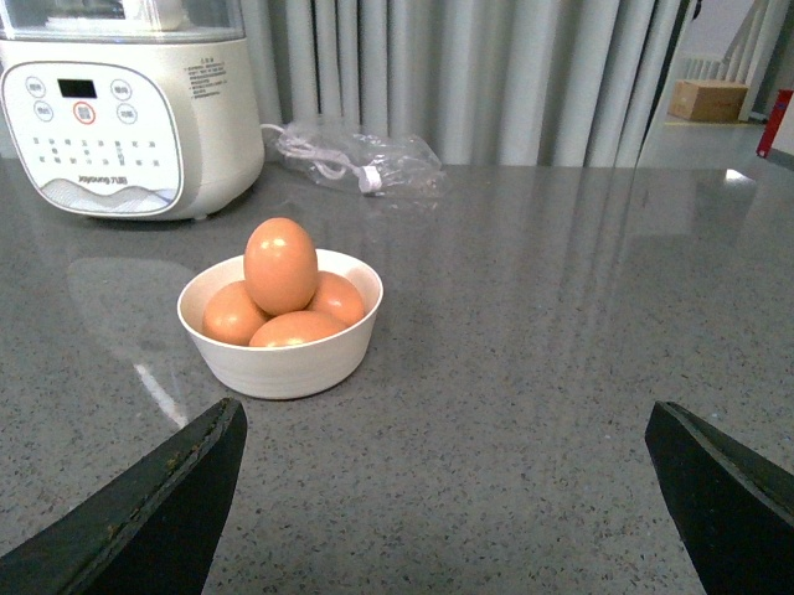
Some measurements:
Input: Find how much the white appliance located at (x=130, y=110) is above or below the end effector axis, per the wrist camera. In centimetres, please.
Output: up 0.4 centimetres
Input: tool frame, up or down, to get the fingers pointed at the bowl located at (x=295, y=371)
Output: down
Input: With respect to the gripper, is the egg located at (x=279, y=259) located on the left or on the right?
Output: left
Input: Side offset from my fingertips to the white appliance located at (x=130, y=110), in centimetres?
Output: left 23.5 centimetres
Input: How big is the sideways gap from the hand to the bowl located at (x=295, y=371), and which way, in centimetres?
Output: left 6.2 centimetres
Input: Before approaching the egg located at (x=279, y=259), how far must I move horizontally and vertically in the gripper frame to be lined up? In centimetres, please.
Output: left 7.3 centimetres; down 4.5 centimetres
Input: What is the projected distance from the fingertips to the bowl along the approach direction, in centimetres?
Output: approximately 13.1 centimetres
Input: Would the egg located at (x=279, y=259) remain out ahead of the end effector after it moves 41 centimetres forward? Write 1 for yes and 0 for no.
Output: 0
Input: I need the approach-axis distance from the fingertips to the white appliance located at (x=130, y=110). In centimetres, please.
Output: approximately 36.3 centimetres
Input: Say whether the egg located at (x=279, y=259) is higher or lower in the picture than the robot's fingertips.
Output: higher
